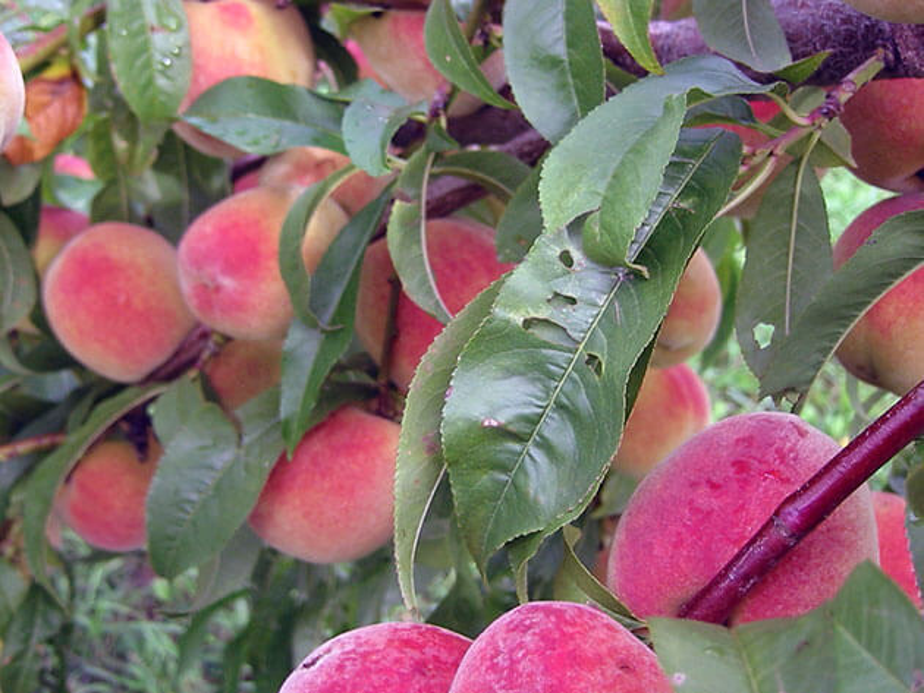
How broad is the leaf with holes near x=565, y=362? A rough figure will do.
The leaf with holes near x=565, y=362: about 0.04 m.
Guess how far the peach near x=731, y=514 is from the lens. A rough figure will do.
Roughly 0.41 m.
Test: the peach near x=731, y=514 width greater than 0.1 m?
no
